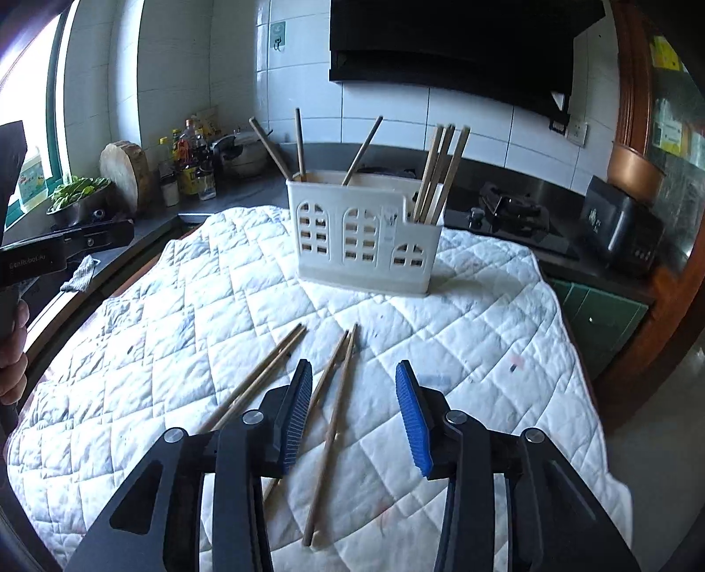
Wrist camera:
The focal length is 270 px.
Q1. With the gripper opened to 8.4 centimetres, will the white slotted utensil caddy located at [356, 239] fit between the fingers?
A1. no

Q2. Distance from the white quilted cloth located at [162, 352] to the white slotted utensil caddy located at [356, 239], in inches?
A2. Approximately 11.0 inches.

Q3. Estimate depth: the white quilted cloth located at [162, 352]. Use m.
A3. Close to 0.269 metres.

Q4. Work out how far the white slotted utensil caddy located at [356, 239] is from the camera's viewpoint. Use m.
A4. About 0.324 metres from the camera.

